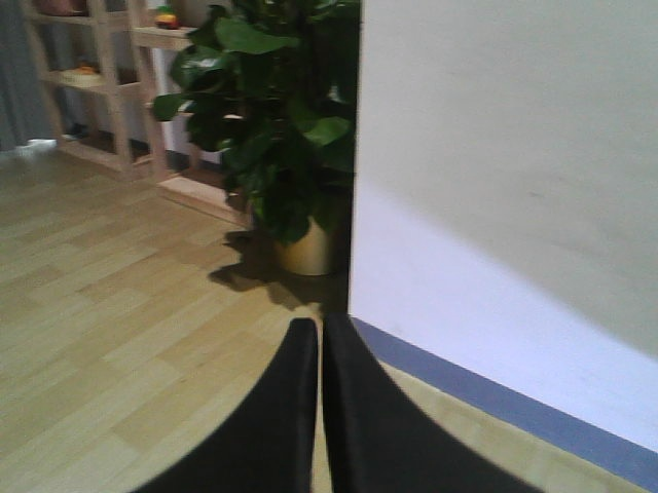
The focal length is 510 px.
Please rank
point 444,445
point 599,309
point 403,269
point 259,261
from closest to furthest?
point 444,445
point 599,309
point 403,269
point 259,261

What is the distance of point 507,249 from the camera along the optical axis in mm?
1154

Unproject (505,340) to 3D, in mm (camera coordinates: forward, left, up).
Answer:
(1242, -453, -282)

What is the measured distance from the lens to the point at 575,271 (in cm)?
108.0

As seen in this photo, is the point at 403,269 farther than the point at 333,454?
Yes

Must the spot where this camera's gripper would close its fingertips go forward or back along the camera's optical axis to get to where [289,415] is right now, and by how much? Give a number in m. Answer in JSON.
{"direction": "back", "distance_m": 0.043}

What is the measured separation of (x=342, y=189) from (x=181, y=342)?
0.712 meters

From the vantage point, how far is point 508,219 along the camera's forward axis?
1.129m

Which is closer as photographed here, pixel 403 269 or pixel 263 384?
pixel 263 384

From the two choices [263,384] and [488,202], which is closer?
[263,384]

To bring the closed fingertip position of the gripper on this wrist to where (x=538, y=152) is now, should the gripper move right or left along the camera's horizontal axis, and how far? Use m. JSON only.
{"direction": "right", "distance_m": 0.446}

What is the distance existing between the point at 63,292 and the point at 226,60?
798mm

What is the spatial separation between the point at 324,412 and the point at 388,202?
1.220m

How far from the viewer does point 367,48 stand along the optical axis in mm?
1182

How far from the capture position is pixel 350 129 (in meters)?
1.421

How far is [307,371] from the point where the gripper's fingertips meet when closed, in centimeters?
3.0

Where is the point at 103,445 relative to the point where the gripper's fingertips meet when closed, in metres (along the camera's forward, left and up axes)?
(0.869, 0.414, -0.396)

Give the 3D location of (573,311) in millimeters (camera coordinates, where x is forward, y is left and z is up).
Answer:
(1114, -552, -190)

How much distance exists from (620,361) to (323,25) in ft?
3.583

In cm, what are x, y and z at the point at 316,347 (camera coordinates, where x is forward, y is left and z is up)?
(10.1, 0.0, -2.4)

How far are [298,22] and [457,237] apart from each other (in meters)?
0.753

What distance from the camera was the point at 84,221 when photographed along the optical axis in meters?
1.848

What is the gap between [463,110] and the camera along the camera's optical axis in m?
1.104

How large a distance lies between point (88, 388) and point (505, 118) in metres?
1.050

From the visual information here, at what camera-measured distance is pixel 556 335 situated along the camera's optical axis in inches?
45.52

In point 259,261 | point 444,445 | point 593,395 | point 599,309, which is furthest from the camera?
point 259,261

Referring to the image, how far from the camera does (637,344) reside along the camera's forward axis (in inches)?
41.59
